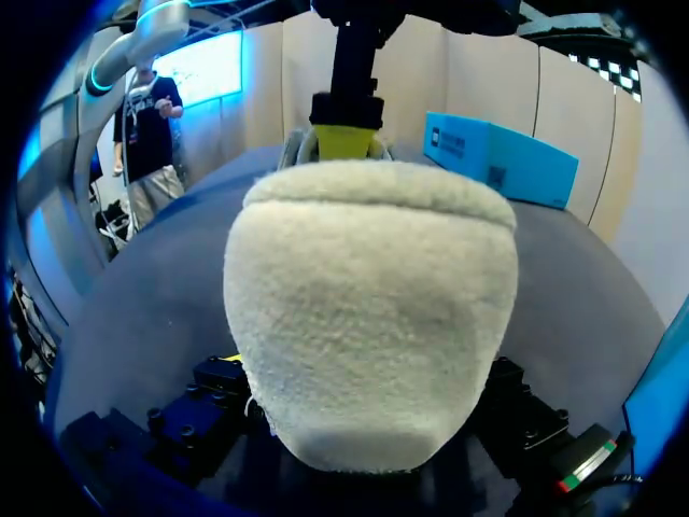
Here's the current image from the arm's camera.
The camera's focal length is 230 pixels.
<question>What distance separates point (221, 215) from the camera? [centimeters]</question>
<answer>29.0 cm</answer>
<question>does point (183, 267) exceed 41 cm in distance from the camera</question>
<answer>Nope</answer>
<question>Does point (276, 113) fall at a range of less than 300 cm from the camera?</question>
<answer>Yep</answer>
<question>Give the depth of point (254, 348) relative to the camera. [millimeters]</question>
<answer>48 mm</answer>
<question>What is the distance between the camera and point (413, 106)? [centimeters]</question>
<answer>136.2 cm</answer>
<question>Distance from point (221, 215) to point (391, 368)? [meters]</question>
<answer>0.339 m</answer>
